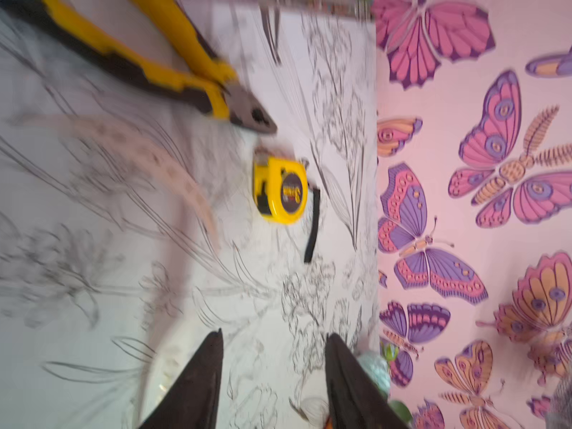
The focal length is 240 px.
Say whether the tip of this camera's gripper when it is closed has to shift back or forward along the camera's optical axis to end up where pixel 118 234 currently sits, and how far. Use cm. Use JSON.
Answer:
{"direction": "forward", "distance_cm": 3.4}

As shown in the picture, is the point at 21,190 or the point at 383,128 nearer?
the point at 21,190

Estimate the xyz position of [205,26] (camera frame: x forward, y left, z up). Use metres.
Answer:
(0.155, 0.054, 0.117)

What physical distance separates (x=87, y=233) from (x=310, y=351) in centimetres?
31.9

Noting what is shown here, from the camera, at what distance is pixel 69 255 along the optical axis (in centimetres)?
11.2

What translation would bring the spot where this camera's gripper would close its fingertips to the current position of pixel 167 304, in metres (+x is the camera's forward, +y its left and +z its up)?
(0.064, 0.073, -0.007)

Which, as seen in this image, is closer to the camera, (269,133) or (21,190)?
(21,190)

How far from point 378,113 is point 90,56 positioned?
0.49 metres

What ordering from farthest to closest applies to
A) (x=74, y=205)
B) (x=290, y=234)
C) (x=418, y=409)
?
(x=418, y=409) → (x=290, y=234) → (x=74, y=205)

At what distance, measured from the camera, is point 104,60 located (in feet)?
0.34

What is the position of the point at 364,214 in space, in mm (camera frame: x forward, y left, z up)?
(470, -147, 0)

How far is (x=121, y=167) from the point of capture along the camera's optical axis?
0.13 meters

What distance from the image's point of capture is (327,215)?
337mm

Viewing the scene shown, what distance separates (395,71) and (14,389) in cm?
56.4

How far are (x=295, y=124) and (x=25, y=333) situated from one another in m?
0.24

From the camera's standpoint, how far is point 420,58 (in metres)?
0.42

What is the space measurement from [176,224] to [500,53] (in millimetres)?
498

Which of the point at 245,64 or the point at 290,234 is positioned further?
the point at 290,234

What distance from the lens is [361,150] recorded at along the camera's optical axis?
0.42 meters

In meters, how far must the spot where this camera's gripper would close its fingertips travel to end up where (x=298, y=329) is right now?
0.23

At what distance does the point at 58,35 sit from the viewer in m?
0.09

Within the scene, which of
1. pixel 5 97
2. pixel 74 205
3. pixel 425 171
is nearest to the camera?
pixel 5 97

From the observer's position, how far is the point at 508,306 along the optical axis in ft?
1.73

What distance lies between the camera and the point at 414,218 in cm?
54.6

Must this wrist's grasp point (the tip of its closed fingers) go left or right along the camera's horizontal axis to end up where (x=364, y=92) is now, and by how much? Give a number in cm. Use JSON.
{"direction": "right", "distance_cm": 13.2}

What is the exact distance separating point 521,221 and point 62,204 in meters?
0.62

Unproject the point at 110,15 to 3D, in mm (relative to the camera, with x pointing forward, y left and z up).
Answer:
(112, 87, 92)
